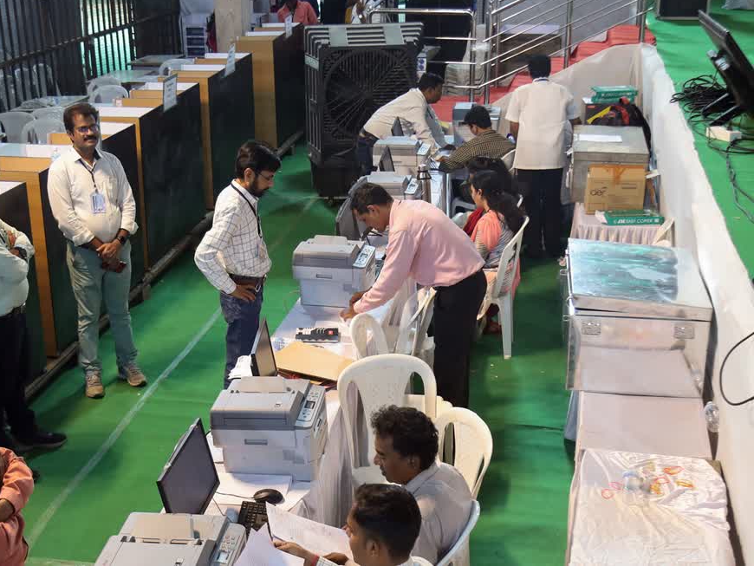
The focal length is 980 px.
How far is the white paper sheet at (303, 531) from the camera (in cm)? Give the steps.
Edge pixels: (267, 520), (350, 549)
Real size: about 27.7 cm
Size in the image = sqrt((350 - 267)^2 + (549 - 520)^2) = 88 px
Distance = focal length * real size / size in the image = 980 * 27.7 / 88 = 308.5 cm
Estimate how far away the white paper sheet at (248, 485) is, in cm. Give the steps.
Edge pixels: (219, 484), (289, 489)
Real size: about 25.8 cm
Size in the image = sqrt((289 - 219)^2 + (489 - 484)^2) = 70 px
Distance = focal length * real size / size in the image = 980 * 25.8 / 70 = 361.2 cm
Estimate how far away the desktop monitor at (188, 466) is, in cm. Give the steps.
Edge pixels: (206, 434), (164, 511)
Real size: about 28.7 cm
Size in the image = sqrt((206 - 164)^2 + (511 - 434)^2) = 88 px
Distance = focal length * real size / size in the image = 980 * 28.7 / 88 = 319.6 cm
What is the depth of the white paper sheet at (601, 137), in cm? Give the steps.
Edge pixels: (576, 137), (622, 139)
Real size: about 34.0 cm
Size in the image = sqrt((622 - 576)^2 + (139 - 137)^2) = 46 px
Distance = focal length * real size / size in the image = 980 * 34.0 / 46 = 724.3 cm
